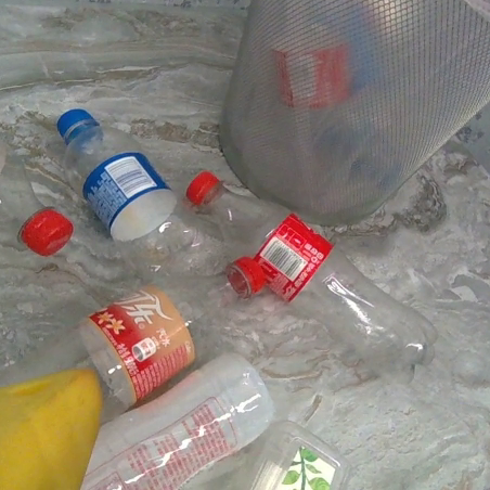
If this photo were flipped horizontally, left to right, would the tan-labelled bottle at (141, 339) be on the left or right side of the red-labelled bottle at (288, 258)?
right

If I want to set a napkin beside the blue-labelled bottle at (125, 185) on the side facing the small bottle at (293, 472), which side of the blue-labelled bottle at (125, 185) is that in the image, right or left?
right

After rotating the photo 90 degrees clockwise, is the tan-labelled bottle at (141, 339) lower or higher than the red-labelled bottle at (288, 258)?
higher

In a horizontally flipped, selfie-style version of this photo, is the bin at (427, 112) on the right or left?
left

